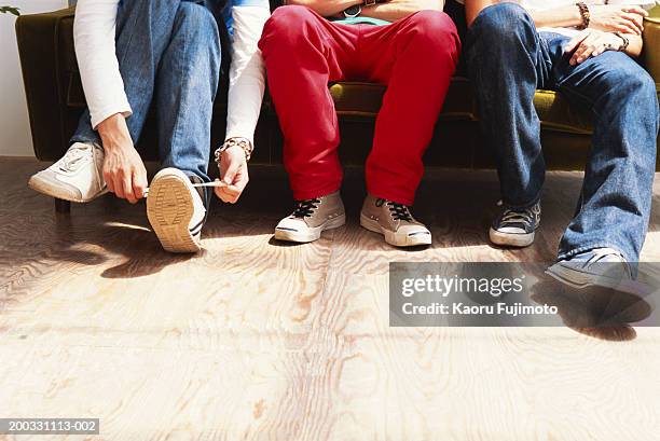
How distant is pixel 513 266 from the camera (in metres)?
1.87

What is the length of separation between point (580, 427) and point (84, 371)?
74 centimetres

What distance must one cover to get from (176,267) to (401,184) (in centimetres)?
59

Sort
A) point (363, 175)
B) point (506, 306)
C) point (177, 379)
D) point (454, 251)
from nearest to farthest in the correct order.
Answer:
point (177, 379) → point (506, 306) → point (454, 251) → point (363, 175)

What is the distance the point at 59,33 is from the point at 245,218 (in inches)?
26.6

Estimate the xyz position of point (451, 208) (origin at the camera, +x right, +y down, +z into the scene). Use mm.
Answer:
(351, -34, 2410)

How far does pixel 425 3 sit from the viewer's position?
2178 mm

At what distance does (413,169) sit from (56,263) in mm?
864

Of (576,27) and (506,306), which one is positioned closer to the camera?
(506,306)

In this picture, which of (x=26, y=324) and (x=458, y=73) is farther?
(x=458, y=73)

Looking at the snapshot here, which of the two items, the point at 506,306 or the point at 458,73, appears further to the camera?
the point at 458,73

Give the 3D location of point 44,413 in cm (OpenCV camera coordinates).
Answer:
(-40, 27, 116)

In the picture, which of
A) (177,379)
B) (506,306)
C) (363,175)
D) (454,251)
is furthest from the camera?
(363,175)

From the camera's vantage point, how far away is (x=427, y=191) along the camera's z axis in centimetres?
264

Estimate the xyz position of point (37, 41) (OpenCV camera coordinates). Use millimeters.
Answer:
(-765, -468, 2174)

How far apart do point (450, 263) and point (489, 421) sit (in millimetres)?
742

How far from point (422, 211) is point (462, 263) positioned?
49 centimetres

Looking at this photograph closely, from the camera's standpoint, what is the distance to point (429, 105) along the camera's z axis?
6.54ft

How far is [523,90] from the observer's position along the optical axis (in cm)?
192

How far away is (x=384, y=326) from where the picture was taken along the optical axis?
1.51 metres

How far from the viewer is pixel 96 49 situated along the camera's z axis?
186 cm

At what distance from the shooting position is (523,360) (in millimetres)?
1375

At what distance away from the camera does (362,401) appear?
4.00 feet
